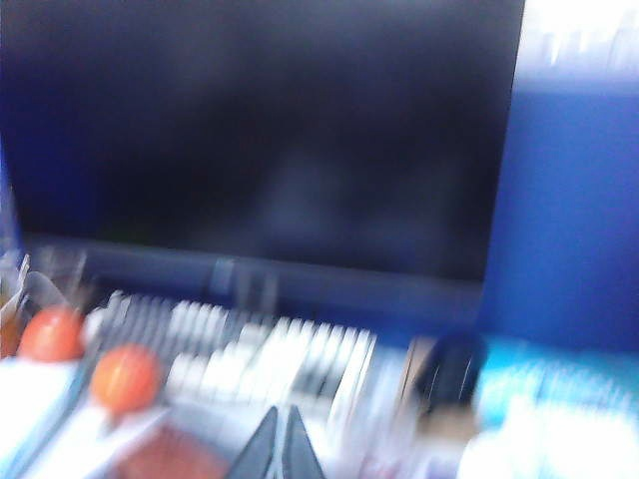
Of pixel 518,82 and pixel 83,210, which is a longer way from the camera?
pixel 83,210
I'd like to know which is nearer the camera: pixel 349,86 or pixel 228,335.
pixel 349,86
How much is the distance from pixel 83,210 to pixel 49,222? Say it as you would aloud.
sixty-two millimetres
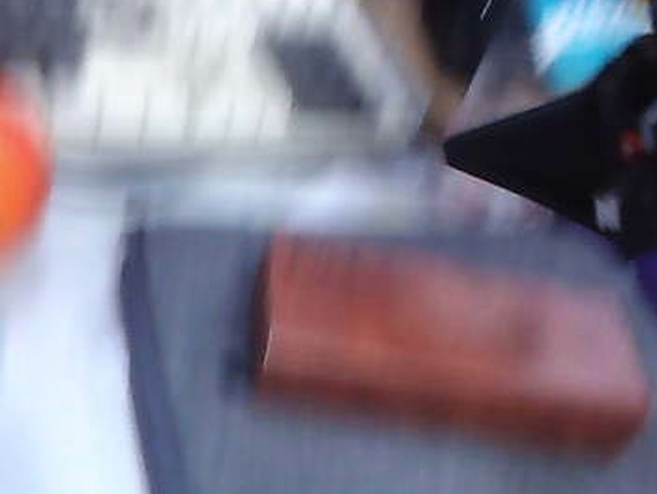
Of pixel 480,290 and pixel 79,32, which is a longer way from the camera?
pixel 79,32
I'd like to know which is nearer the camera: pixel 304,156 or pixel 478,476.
pixel 478,476
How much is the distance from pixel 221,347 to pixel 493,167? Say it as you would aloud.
one hundred twenty-nine millimetres
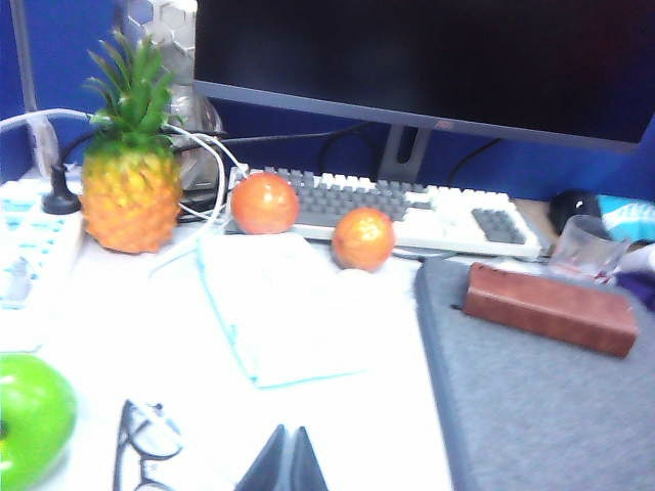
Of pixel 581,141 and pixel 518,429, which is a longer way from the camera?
pixel 581,141
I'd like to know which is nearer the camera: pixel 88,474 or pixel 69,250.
pixel 88,474
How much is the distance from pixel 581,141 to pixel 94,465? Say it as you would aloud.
six hundred sixty-six millimetres
